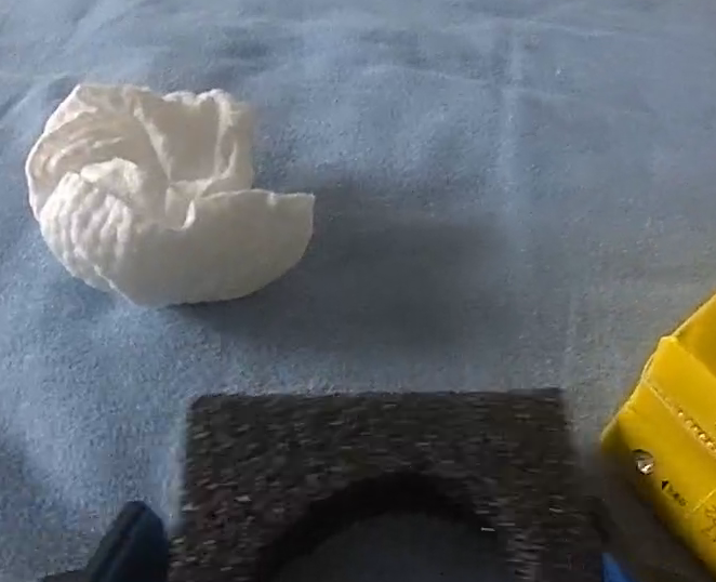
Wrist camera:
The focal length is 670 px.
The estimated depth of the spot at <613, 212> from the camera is 17.7 centimetres.
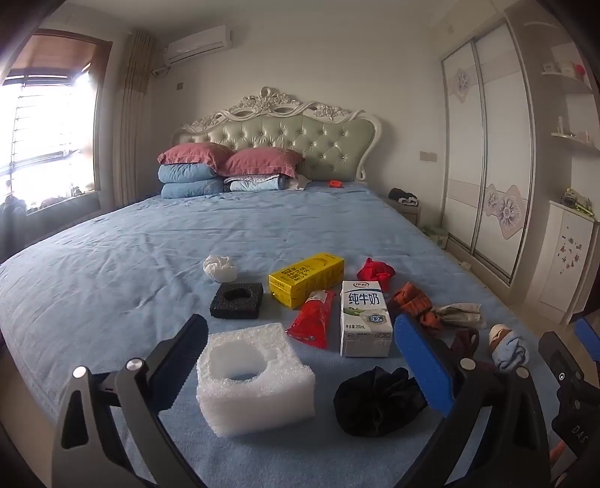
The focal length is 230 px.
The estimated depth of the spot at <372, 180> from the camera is 207.2 centimetres.
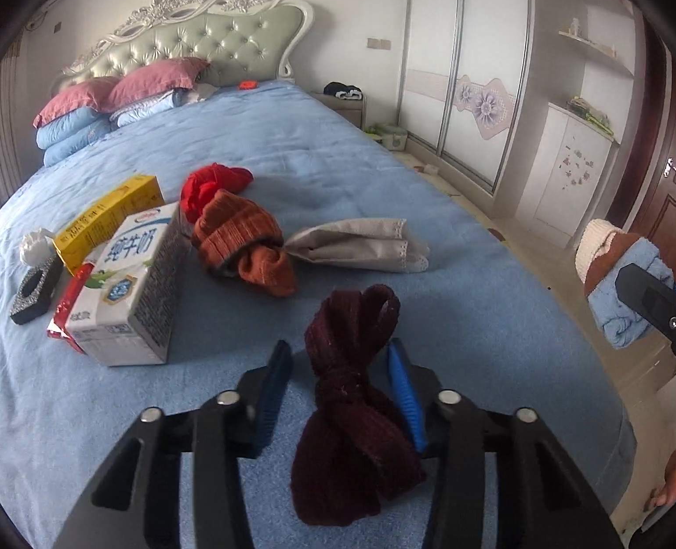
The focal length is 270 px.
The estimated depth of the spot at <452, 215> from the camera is 24.5 centimetres.
